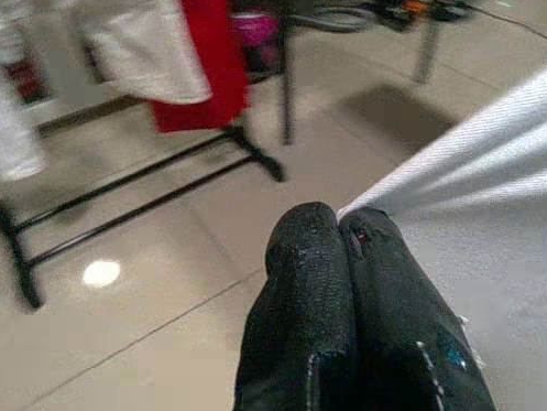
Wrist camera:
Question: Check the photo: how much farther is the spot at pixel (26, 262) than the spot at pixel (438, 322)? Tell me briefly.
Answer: 0.951 m.

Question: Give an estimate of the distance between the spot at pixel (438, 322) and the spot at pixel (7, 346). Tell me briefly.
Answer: approx 1.044 m

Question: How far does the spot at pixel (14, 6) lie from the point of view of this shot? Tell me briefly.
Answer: 0.806 m, roughly.

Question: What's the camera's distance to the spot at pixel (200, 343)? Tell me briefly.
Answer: Roughly 0.879 m from the viewpoint.

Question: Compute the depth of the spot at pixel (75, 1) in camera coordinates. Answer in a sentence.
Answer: The depth is 0.758 m.

